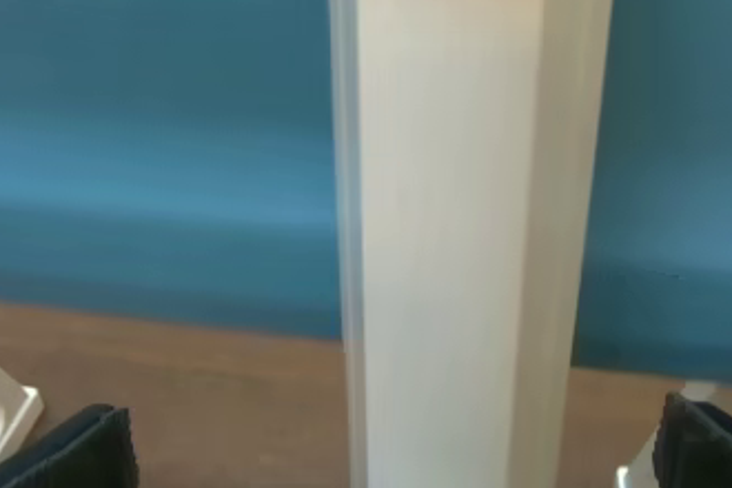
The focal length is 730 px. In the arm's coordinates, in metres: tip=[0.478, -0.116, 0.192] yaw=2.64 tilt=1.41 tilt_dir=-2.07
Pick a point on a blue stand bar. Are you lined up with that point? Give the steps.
Blue stand bar: at (3, 49)
Where the gripper would land if it went straight down: below the image
Gap right in the image ~ -0.058 m
Gap up in the image ~ 0.033 m
Image right, in the arm's axes = (cos(yaw), sin(yaw)) = (cos(2.64), sin(2.64)) = (-0.877, 0.481)
Image up, in the arm's axes = (-sin(yaw), cos(yaw)) = (-0.481, -0.877)
Move = gap right * image right + gap up * image up = -0.058 * (-0.877, 0.481) + 0.033 * (-0.481, -0.877) = (0.035, -0.057) m
Goal = tip + move = (0.478, -0.116) + (0.035, -0.057) = (0.513, -0.173) m
Length of the move = sqrt(0.035**2 + (-0.057)**2) = 0.067 m
Lined up (within 0.02 m)? 0.067 >= 0.02, so no
